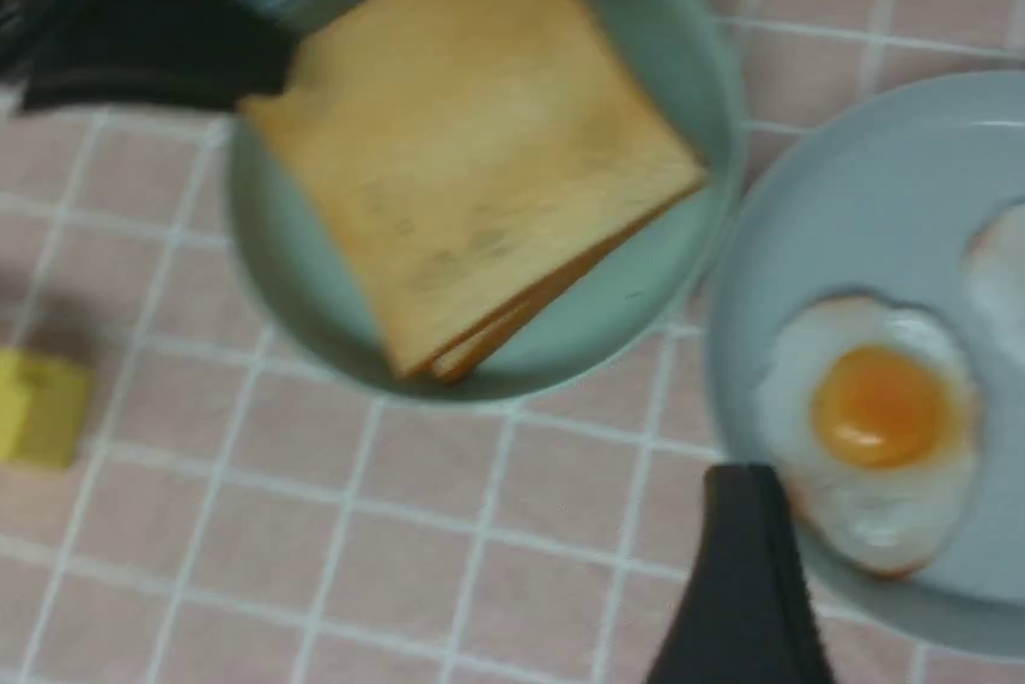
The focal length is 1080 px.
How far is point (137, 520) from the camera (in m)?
0.382
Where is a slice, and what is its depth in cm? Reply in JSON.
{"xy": [466, 131], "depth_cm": 35.8}
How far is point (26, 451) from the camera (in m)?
0.368
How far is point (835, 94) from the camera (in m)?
0.392
